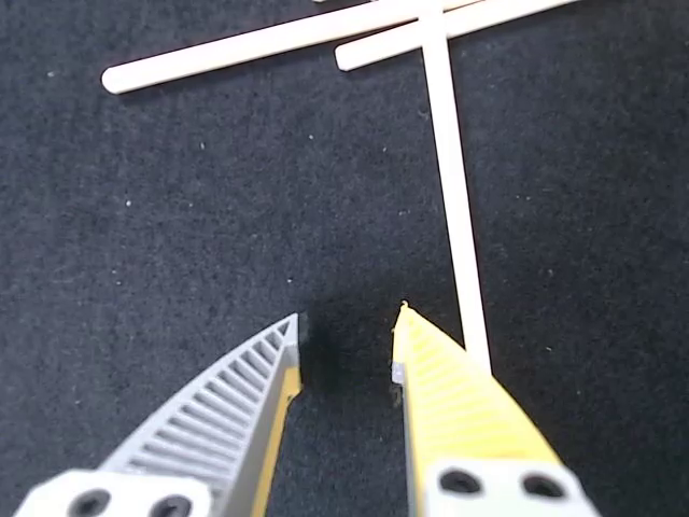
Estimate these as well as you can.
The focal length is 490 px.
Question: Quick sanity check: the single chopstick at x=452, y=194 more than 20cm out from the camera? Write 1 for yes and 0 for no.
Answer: 0

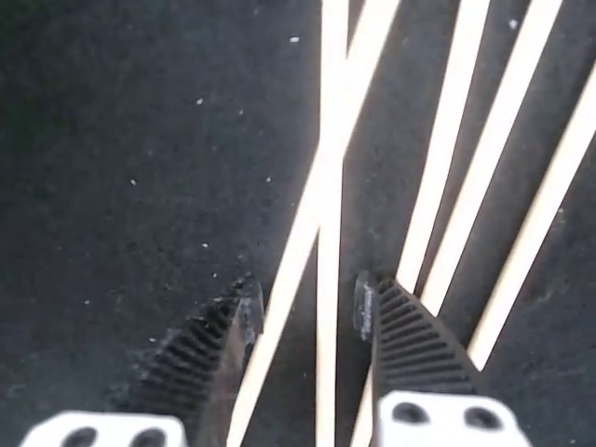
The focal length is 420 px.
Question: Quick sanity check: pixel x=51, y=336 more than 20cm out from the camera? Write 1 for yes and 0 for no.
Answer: 0

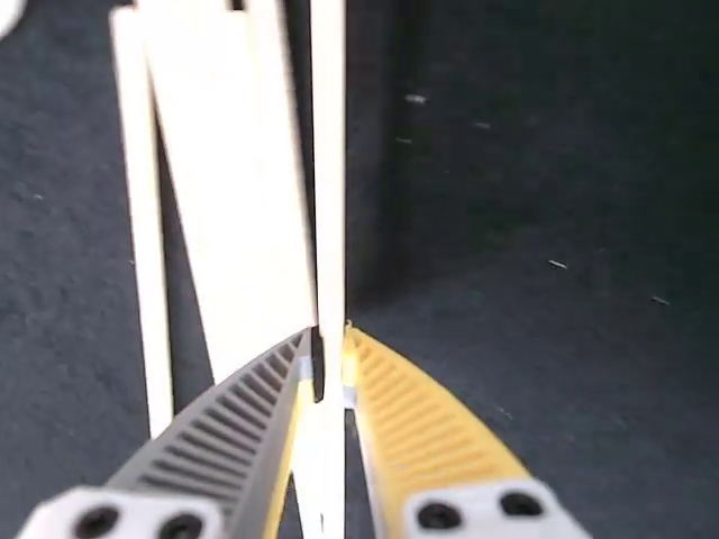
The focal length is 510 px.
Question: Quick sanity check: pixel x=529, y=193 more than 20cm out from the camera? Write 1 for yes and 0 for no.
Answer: 0

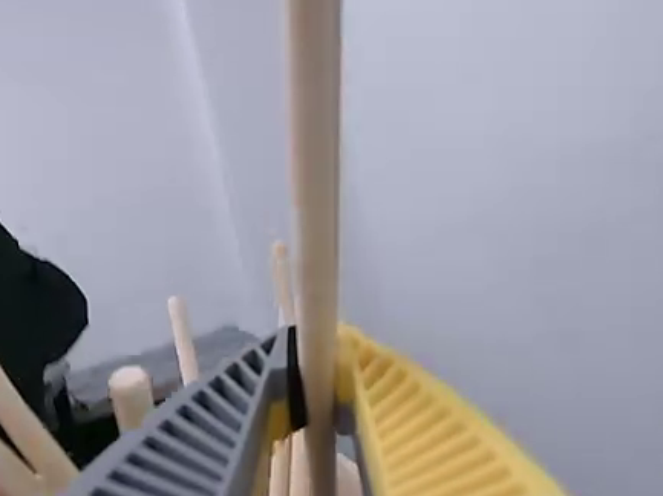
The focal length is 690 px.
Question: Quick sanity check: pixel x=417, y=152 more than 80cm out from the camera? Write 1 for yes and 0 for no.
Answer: 1

